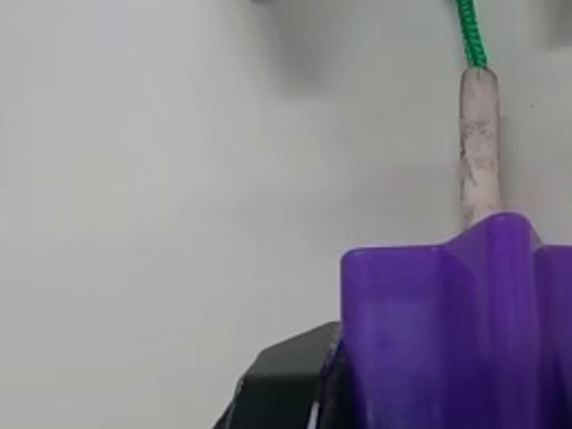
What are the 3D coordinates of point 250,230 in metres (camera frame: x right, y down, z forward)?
(-0.005, 0.002, 0.120)

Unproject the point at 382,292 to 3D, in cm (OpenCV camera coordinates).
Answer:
(1.0, 0.8, 8.9)

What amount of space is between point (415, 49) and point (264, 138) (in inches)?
1.03

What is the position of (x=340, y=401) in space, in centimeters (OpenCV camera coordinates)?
(0.5, 1.8, 7.9)

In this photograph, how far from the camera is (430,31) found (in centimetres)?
12.8

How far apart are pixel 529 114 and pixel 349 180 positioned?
27mm

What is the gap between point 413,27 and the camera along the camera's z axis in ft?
0.42

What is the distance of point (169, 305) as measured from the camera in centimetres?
11.7

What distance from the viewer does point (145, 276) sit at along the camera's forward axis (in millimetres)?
119

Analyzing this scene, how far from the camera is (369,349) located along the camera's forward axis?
0.285 ft

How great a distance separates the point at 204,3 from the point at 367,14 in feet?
0.08

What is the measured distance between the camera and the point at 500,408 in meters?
0.08

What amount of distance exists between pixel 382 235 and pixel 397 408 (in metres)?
0.04

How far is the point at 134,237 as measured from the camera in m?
0.12

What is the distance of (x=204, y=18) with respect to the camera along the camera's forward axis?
0.14 meters

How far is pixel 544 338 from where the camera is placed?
8.1 centimetres
